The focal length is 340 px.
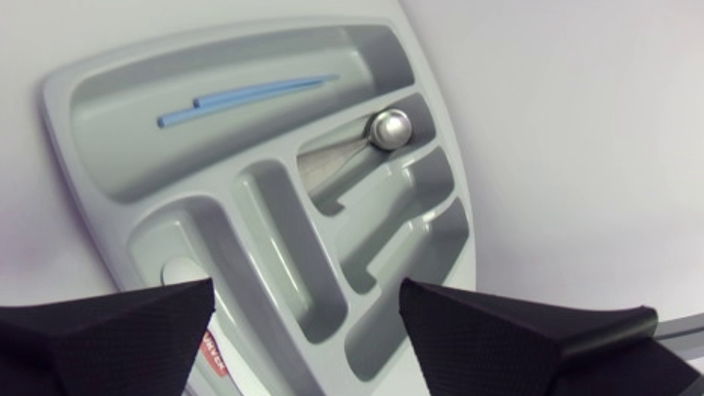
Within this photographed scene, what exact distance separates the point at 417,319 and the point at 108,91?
0.198 m

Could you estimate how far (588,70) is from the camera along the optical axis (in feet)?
1.517

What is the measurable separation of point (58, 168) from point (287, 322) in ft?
0.538

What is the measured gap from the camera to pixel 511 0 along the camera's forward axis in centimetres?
48.0

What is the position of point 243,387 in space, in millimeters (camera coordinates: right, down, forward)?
(-69, 128, 198)

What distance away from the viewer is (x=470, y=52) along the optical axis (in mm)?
562

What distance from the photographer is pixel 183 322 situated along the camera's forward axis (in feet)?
0.263

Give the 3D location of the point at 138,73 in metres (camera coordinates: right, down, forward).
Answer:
(-0.124, -0.075, 0.165)

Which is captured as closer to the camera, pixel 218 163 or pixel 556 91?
pixel 218 163

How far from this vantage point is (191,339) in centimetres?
8.5

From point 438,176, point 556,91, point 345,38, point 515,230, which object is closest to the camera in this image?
point 345,38

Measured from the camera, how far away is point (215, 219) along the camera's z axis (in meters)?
0.182

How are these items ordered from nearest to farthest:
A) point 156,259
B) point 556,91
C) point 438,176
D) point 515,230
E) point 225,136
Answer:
point 156,259 < point 225,136 < point 438,176 < point 556,91 < point 515,230

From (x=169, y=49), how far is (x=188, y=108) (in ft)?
0.169

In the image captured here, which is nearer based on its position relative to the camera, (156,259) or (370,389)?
(156,259)

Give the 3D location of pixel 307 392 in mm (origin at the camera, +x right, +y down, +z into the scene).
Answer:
(-29, 140, 218)

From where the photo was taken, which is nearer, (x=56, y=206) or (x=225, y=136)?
(x=56, y=206)

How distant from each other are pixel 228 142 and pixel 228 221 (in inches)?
3.02

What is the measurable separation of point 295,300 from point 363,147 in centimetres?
18.1

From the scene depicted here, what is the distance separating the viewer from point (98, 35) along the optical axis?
0.160 m

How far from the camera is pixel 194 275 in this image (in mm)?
189

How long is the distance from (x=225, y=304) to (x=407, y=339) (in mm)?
160

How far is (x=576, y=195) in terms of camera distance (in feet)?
1.845
